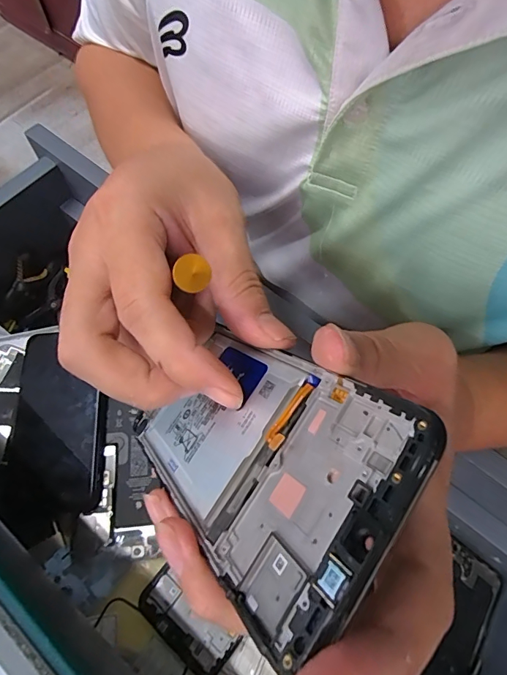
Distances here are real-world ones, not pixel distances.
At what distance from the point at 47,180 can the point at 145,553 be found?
32.9 cm

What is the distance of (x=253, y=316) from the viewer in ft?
0.563

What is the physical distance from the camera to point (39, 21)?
120.1 centimetres

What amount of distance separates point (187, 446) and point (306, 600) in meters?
0.081

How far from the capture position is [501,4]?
4.95 inches

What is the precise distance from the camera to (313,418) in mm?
139

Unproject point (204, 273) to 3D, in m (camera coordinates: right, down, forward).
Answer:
(-0.018, -0.023, 0.144)

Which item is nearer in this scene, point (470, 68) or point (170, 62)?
point (470, 68)

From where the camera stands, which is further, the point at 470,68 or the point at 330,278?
the point at 330,278

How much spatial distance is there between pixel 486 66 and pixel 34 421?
1.279 feet

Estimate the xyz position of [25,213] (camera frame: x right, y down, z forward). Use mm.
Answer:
(-210, -115, 364)

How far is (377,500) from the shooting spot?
0.350 ft

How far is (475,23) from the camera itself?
13.1cm

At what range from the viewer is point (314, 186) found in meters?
0.222

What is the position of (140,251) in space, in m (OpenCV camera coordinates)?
(-0.044, -0.034, 0.157)

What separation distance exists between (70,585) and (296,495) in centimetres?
28.6

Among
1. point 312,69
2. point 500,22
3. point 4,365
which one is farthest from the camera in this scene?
point 4,365

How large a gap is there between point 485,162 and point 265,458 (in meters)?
0.148

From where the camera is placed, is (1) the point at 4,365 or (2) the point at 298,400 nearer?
(2) the point at 298,400

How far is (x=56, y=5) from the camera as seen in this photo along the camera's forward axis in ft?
3.867

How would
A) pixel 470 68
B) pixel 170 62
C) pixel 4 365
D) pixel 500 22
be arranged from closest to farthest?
1. pixel 500 22
2. pixel 470 68
3. pixel 170 62
4. pixel 4 365

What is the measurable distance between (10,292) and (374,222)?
347 mm

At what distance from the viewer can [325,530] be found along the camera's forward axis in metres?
0.114
